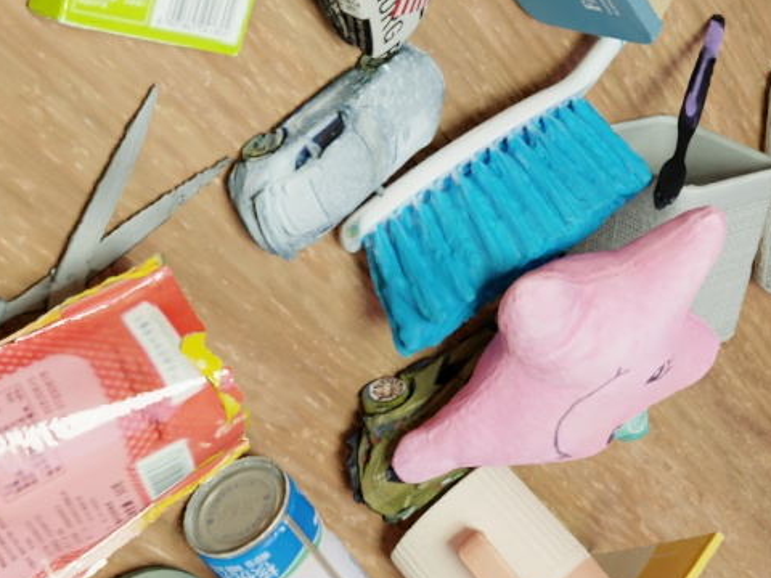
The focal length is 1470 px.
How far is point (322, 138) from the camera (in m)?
0.66
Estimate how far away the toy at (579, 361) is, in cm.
72.9
